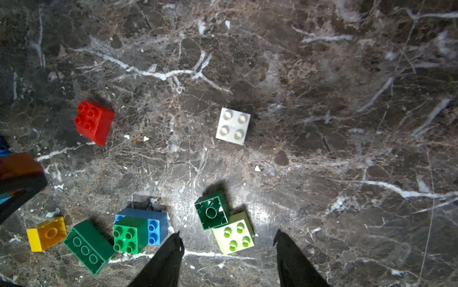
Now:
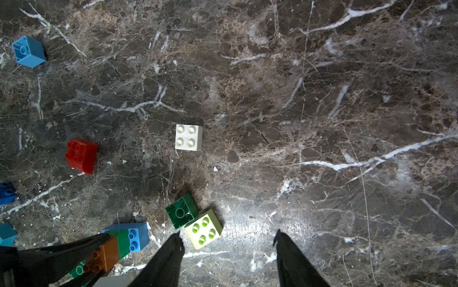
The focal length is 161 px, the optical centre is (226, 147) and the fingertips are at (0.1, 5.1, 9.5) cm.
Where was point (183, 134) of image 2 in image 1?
[230, 121]
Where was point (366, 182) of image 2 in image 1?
[435, 216]
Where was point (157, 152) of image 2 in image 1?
[188, 135]
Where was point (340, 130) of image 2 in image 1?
[423, 153]
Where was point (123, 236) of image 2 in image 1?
[143, 227]
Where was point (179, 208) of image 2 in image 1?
[211, 207]
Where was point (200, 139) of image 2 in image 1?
[247, 130]
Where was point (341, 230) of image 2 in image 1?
[390, 261]
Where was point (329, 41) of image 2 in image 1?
[442, 34]
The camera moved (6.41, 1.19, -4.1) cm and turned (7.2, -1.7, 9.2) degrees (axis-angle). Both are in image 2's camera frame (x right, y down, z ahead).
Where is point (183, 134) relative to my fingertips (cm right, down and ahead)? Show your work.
In image 1: (230, 121)
Lens distortion: small
Corrected for the turn = (230, 121) rotated by (-7.2, 1.7, -9.2) degrees = (232, 141)
Shift in x = 232 − 183 = 49 px
Pixels from centre = 232 − 226 = 6 px
Depth = (focal length × move right − pixels from centre × move ahead) ÷ shift = (161 × 6.41 − 6 × (-4.1)) ÷ 49 = (1032.01 − (-24.6)) ÷ 49 = 1056.61 ÷ 49 = 21.6 cm
Right of the camera = (x − centre x) × depth ÷ focal length = (183 − 226) × 21.6 ÷ 161 = -5.8 cm
Down from the camera = (y − centre y) × depth ÷ focal length = (134 − 147) × 21.6 ÷ 161 = -1.7 cm
From the fingertips = (right, down, depth) − fingertips = (-5.8, -1.7, 21.6) − (0.1, 5.1, 9.5) = (-5.9, -6.8, 12.1) cm
Between the fingers? no
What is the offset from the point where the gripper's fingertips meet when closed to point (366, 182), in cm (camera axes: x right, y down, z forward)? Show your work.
In image 1: (435, 216)
Lens distortion: small
Corrected for the turn = (435, 216) rotated by (-7.2, 1.7, -9.2) degrees = (471, 206)
Shift in x = 471 − 366 = 105 px
Pixels from centre = 471 − 226 = 245 px
Depth = (focal length × move right − pixels from centre × move ahead) ÷ shift = (161 × 6.41 − 245 × (-4.1)) ÷ 105 = (1032.01 − (-1004.5)) ÷ 105 = 2036.51 ÷ 105 = 19.4 cm
Right of the camera ≈ 16.9 cm
Down from the camera ≈ 3.9 cm
From the fingertips = (right, down, depth) − fingertips = (16.9, 3.9, 19.4) − (0.1, 5.1, 9.5) = (16.8, -1.2, 9.9) cm
Between the fingers? no
